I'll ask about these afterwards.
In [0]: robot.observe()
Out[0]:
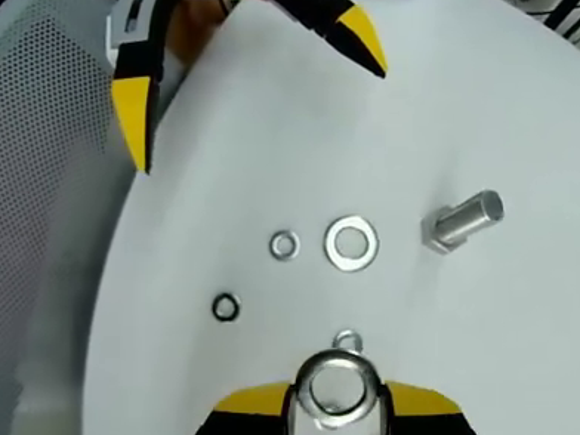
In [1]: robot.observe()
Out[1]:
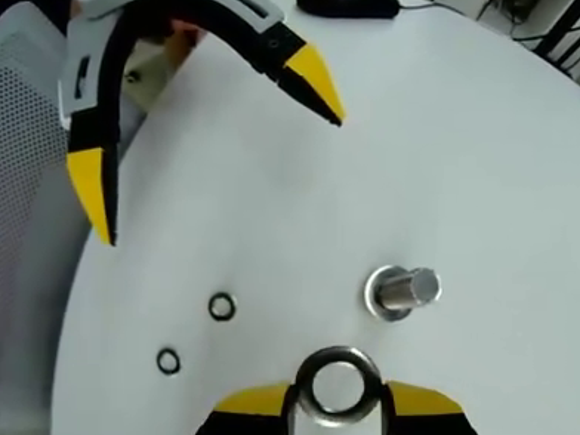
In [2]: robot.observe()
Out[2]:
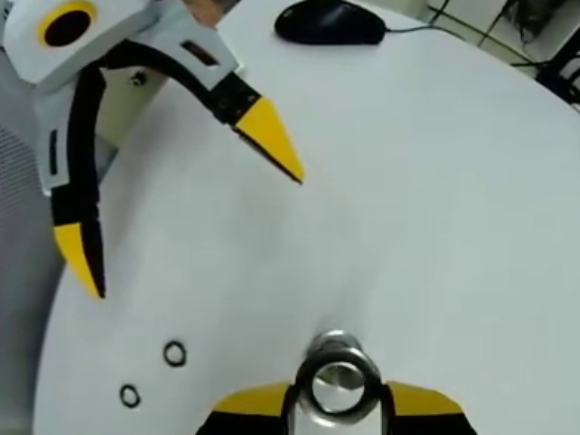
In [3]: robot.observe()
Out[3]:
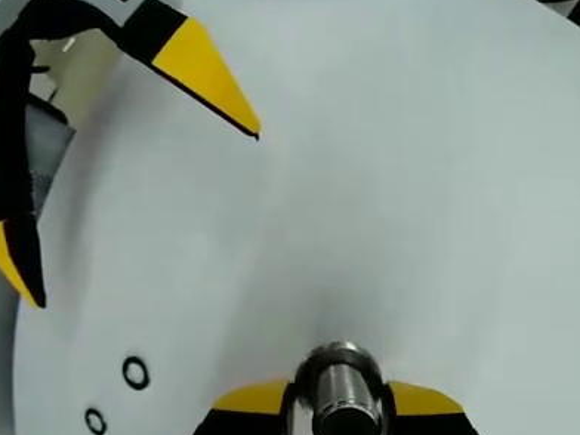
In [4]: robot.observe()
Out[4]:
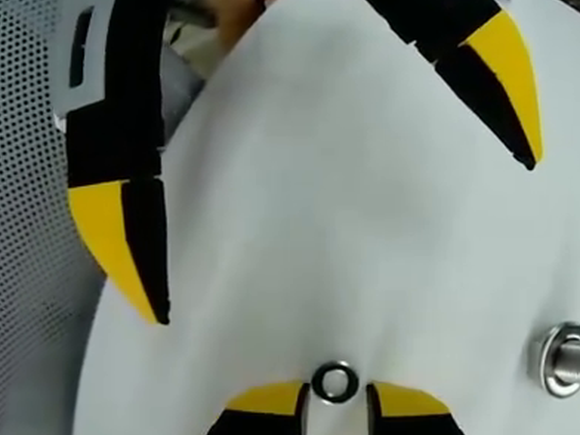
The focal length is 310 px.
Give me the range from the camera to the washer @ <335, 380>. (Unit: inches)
4.5 inches
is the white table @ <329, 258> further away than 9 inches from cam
no
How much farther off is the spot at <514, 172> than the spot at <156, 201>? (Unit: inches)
1.6 inches
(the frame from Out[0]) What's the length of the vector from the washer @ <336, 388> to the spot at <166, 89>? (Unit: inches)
10.3 inches
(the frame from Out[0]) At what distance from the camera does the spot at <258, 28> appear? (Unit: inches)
9.9 inches
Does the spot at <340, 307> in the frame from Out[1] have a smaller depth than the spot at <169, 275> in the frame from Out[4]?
no
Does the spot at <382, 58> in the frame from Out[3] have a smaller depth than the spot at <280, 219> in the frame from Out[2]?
yes
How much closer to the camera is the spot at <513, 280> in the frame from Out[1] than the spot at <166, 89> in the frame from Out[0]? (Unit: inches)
1.4 inches
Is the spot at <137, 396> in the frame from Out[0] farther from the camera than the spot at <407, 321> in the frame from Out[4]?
yes
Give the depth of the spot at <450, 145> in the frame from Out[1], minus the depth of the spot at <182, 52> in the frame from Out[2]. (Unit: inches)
3.5 inches
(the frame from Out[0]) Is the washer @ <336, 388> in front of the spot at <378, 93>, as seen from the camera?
yes
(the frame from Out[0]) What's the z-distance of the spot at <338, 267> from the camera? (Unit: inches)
7.7 inches
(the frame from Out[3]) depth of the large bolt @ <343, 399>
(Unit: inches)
3.0 inches
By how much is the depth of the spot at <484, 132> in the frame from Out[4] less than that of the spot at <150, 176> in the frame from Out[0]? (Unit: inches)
3.0 inches
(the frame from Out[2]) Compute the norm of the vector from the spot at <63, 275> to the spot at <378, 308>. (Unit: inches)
9.9 inches
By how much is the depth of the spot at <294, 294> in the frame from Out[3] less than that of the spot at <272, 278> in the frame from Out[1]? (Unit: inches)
2.3 inches
